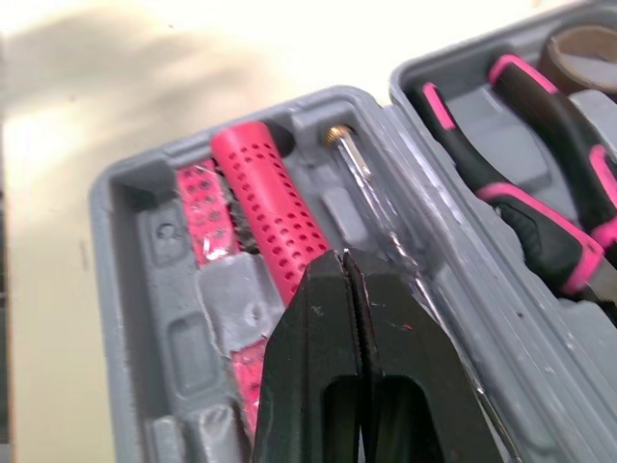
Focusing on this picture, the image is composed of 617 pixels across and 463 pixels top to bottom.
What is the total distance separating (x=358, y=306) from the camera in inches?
2.80

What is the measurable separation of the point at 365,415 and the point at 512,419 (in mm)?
59

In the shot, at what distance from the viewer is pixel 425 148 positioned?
0.451 ft

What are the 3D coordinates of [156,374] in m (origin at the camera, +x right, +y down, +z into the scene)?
(-0.048, 0.045, 0.119)

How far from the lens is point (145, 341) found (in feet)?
0.407

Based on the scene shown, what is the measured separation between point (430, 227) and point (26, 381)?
0.498ft

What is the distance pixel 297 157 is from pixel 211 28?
12.2 cm

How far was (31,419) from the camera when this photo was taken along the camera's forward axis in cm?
12.8

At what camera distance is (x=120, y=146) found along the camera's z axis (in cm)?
18.1

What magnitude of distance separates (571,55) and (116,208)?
0.655 feet

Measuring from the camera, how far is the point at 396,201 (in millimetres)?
131

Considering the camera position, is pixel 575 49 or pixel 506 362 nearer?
pixel 506 362

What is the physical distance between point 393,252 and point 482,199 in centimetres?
3.7

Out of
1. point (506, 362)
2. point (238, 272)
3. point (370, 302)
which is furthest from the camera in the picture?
point (238, 272)

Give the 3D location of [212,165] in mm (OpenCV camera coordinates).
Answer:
(-38, -27, 150)

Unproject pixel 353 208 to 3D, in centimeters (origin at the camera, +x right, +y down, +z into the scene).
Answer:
(1.6, -0.9, 13.6)

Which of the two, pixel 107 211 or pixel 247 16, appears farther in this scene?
pixel 247 16

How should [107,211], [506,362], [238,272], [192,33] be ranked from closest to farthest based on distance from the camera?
[506,362]
[238,272]
[107,211]
[192,33]

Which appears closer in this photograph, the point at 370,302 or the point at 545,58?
the point at 370,302

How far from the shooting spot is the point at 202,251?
12.8 cm

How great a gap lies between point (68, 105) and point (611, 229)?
0.817 feet

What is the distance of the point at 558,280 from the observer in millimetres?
113

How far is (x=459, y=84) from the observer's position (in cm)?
16.1
